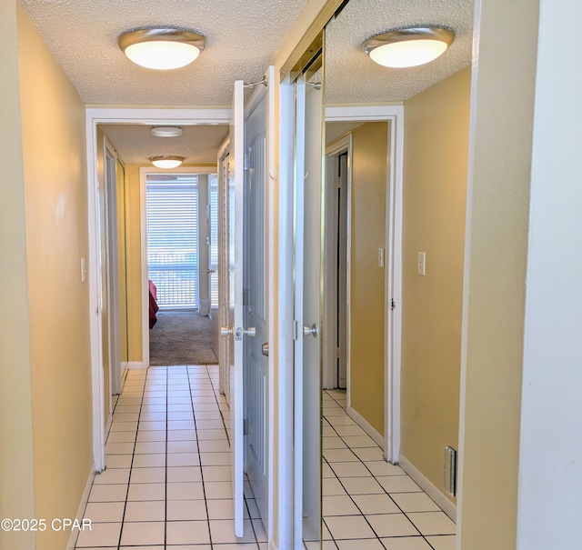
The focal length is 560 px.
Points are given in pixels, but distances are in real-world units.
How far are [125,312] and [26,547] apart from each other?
4.00 metres

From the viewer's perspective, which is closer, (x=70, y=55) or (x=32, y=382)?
(x=32, y=382)

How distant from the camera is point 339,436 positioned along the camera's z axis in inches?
64.9

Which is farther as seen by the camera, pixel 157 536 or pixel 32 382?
pixel 157 536

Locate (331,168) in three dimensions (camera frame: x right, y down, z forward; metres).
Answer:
(0.12, -0.31, 1.65)

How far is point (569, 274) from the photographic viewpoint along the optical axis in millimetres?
691

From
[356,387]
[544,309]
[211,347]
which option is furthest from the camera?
[211,347]

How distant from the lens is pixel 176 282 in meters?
9.19

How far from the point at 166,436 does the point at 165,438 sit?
0.03 meters

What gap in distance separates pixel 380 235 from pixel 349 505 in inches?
31.1

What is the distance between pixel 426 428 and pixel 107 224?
12.0 ft

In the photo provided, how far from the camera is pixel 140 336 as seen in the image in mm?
5707

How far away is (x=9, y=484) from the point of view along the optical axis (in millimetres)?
1695

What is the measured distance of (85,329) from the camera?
2.88 metres

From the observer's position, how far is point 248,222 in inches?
109

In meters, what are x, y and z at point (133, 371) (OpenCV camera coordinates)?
(-1.57, 0.96, 5.61)

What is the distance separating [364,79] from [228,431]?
2858 millimetres

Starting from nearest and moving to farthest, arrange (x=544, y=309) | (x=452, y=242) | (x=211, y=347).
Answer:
1. (x=544, y=309)
2. (x=452, y=242)
3. (x=211, y=347)

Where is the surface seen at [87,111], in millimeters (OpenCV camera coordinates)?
(-1098, -885, 3045)

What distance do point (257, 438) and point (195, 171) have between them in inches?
147

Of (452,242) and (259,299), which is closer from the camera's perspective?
(452,242)

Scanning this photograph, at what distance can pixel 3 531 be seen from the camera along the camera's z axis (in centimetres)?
168

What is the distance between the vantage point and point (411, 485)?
1.27 meters
